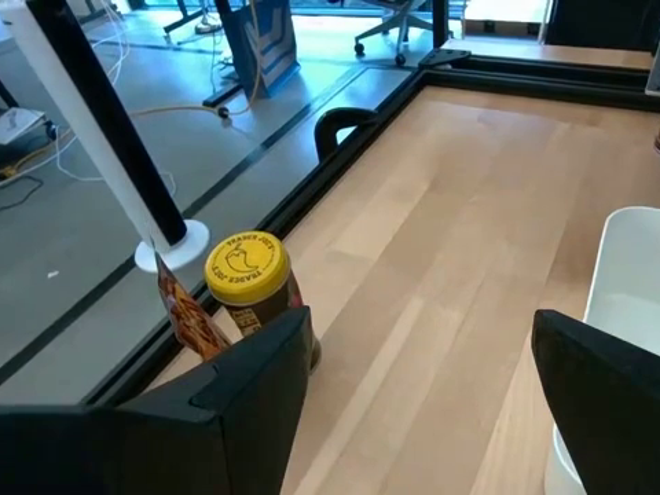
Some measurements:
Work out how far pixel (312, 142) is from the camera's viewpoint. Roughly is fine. Approximately 227 cm.
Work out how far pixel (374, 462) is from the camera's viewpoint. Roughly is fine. Approximately 27 cm.
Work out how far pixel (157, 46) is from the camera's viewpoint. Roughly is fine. Approximately 381 cm.
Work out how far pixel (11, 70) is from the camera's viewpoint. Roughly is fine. Approximately 358 cm.
